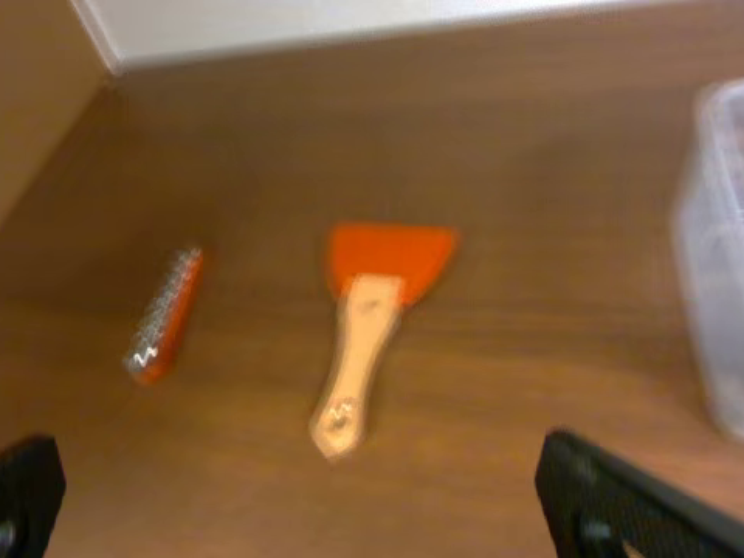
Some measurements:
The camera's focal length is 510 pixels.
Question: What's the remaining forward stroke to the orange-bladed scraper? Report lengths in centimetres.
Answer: That'd be 28.3 cm.

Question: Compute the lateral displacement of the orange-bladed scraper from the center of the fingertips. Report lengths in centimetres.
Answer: My estimate is 6.5 cm to the right.

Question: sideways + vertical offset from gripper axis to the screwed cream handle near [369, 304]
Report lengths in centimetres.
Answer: The gripper should go 4.7 cm to the right and 10.1 cm down.

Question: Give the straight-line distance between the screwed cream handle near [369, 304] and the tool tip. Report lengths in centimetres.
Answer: It measures 26.8 cm.

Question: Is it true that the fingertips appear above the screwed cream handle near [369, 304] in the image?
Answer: No.

